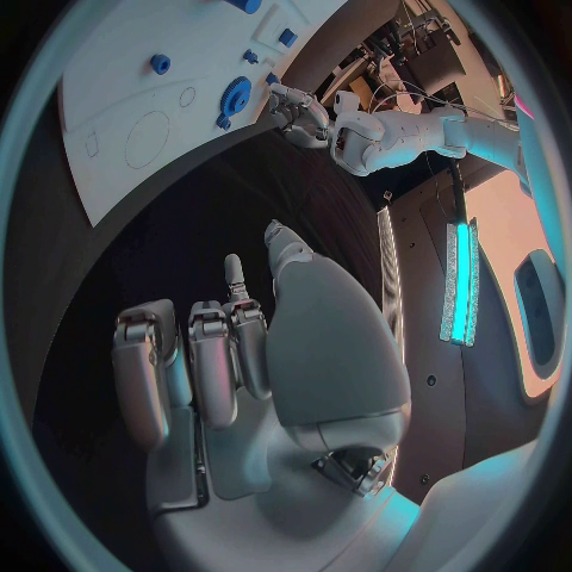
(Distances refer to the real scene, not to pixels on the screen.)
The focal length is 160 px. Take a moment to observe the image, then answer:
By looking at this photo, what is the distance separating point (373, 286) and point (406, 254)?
31.50 inches

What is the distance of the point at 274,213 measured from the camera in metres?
0.750

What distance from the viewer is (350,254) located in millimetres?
1268

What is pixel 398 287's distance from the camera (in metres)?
1.591

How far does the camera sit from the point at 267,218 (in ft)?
2.325

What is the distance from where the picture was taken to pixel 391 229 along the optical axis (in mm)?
2181

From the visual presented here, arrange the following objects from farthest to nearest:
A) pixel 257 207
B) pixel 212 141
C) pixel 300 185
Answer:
pixel 300 185, pixel 257 207, pixel 212 141

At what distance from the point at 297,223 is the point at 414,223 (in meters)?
2.138

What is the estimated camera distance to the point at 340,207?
4.589 feet

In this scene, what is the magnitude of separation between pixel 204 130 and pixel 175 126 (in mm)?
72

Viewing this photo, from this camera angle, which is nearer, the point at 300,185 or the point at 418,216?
the point at 300,185

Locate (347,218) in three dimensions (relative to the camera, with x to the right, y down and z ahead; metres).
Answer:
(0.643, -0.527, 1.446)

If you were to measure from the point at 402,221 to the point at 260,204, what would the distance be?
2.490m

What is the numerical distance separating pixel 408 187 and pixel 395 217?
2.144 feet

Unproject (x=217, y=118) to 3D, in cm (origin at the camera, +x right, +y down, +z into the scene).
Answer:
(-10.8, -22.7, 20.4)

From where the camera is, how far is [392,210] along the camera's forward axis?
2.382 meters

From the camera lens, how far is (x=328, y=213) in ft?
3.858

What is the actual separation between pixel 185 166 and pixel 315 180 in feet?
3.851

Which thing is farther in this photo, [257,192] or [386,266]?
[386,266]

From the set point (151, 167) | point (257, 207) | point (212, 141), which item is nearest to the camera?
point (151, 167)

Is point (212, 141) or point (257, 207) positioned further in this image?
point (257, 207)

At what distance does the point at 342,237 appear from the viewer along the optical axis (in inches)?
48.77

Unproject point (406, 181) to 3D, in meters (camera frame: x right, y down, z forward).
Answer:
(2.267, -1.512, 2.160)
